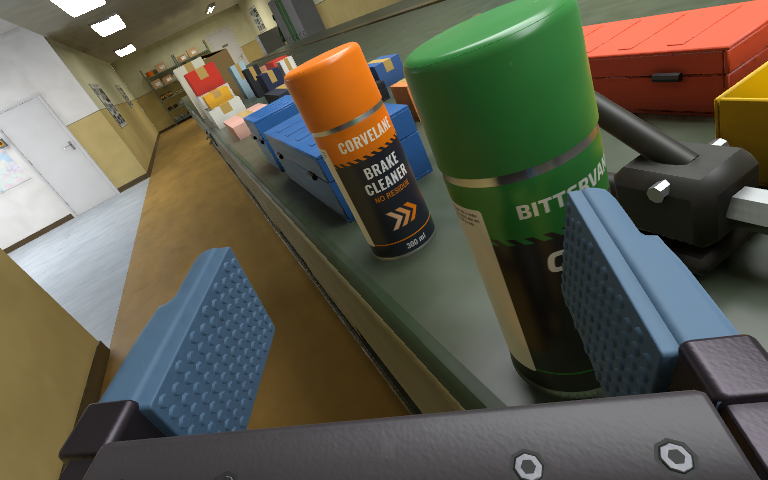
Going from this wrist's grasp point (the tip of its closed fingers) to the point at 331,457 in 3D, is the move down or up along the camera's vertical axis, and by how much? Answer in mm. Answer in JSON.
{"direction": "down", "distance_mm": 23}

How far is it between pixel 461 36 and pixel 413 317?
20.6cm

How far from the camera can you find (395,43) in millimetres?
1638

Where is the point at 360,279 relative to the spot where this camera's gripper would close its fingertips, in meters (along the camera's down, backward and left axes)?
(0.027, -0.254, 0.026)

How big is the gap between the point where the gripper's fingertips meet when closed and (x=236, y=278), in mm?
49

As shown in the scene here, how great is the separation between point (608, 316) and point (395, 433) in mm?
58

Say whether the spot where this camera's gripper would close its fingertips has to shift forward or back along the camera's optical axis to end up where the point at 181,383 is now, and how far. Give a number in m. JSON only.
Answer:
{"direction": "back", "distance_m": 0.035}

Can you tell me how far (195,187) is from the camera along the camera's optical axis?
540.0 centimetres

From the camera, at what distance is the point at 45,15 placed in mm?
5613

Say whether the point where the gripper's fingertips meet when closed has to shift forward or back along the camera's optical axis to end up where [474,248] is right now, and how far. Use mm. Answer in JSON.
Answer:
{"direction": "forward", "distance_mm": 62}

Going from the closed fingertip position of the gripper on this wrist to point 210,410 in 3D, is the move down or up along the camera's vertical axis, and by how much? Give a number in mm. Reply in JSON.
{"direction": "down", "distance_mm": 33}

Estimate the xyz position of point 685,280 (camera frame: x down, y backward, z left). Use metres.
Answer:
(0.008, -0.081, -0.057)

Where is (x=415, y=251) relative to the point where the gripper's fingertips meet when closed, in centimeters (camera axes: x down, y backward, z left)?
(0.1, -24.9, -2.3)

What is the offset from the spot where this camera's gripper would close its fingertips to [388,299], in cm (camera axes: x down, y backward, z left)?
(3.9, -21.3, 0.1)

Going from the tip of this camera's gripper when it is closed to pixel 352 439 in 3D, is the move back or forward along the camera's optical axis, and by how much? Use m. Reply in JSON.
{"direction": "back", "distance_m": 0.067}

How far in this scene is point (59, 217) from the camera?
731.9 cm

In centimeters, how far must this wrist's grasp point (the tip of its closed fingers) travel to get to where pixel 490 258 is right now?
6.8

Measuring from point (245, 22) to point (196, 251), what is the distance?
1429.1 cm

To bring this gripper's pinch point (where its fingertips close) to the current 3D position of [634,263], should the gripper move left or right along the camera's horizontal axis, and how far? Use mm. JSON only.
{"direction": "right", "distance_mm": 46}

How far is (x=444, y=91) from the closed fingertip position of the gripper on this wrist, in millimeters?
63
